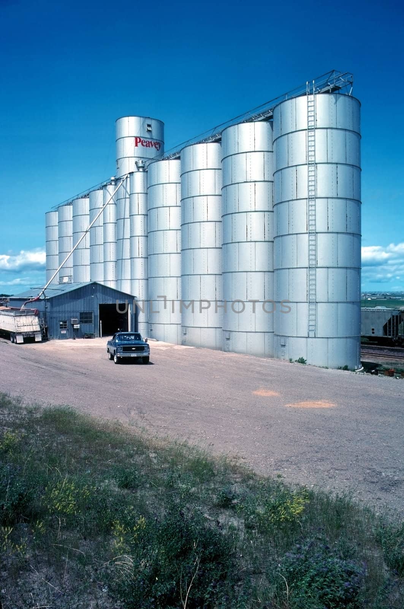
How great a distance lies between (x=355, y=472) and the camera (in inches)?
426

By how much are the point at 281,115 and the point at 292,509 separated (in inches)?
1203

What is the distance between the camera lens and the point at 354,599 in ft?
17.2

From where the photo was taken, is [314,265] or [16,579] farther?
[314,265]

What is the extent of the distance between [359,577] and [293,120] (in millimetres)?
31130

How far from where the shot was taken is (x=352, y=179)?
104ft

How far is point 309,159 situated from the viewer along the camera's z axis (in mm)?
31375

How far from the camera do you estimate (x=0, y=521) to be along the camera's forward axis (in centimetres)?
695

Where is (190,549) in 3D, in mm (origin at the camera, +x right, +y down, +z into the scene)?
(-142, 3152, 6094)

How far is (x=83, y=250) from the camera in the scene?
67.8 m

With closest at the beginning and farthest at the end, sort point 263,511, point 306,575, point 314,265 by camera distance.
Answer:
1. point 306,575
2. point 263,511
3. point 314,265

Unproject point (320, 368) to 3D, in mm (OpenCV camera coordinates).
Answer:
(7571, 4051, 30094)

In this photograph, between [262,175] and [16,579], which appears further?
[262,175]

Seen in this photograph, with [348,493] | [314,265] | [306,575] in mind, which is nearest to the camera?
[306,575]

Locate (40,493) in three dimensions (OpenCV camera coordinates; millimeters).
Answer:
(-2684, 3129, 7840)

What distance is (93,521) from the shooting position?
7.22 m

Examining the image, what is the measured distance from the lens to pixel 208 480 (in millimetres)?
9633

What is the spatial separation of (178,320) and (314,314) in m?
16.7

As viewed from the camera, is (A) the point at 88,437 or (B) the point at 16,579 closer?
(B) the point at 16,579

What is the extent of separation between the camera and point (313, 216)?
31078mm

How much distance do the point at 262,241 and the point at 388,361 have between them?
13518 mm

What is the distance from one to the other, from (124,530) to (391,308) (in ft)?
154

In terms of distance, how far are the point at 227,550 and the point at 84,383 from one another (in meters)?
16.9
